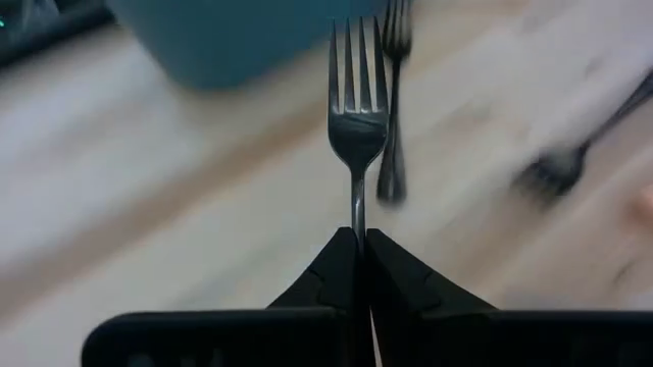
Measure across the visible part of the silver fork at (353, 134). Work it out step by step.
Real size ≈ 2.0 cm
Edge pixels: (329, 134), (387, 134)
Size in pixels = 387 - 329 = 58 px
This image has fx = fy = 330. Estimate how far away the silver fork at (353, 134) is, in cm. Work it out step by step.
Distance from the camera = focal length · real size / size in pixels = 330 · 2.0 / 58 = 11.4 cm
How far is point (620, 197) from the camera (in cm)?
18.1
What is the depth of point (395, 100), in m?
0.233
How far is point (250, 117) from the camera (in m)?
0.237
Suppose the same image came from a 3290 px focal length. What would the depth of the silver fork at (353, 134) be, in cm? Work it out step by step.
Distance from the camera = focal length · real size / size in pixels = 3290 · 2.0 / 58 = 113.4 cm
